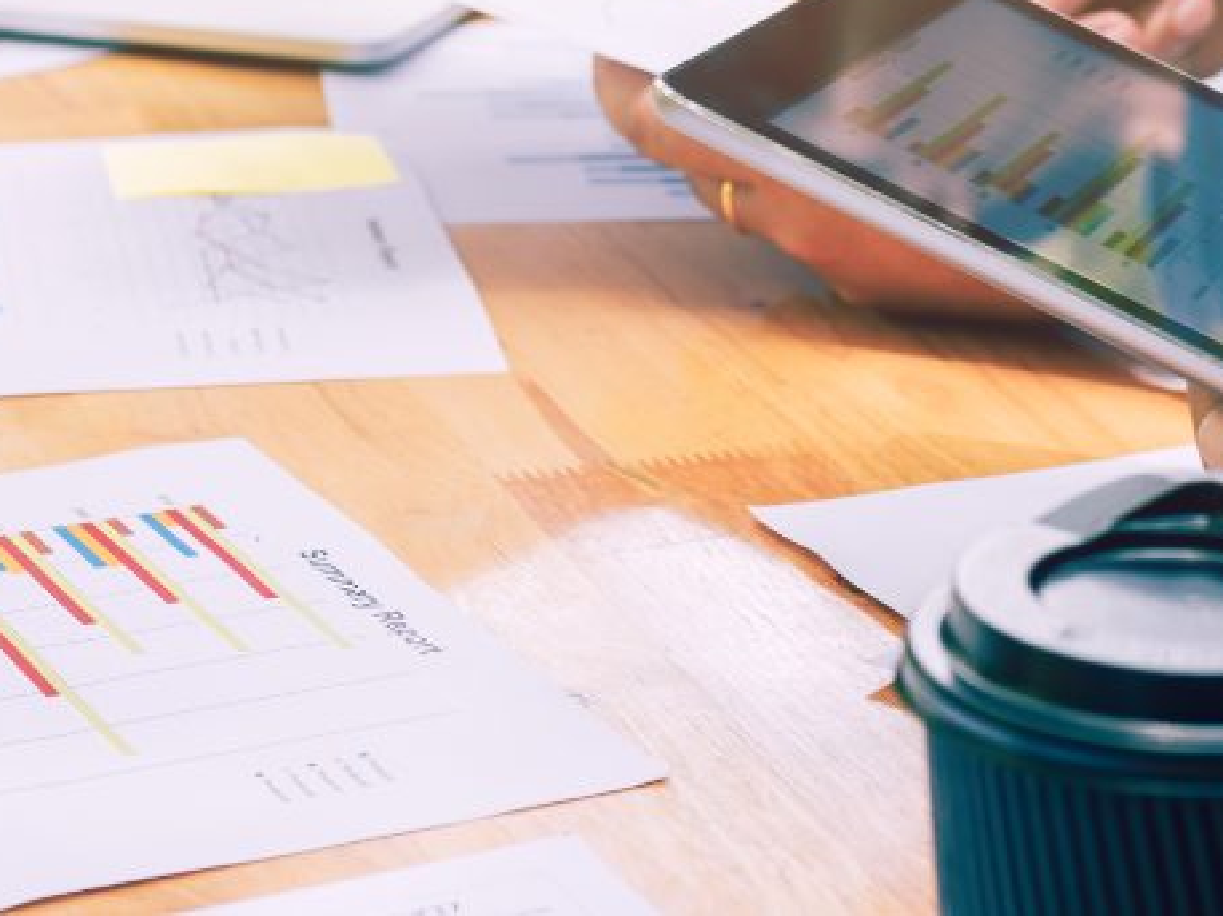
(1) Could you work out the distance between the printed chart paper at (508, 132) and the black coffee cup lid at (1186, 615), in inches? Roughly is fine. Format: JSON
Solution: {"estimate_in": 18}
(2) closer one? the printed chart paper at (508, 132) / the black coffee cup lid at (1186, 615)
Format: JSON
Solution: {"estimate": "black coffee cup lid"}
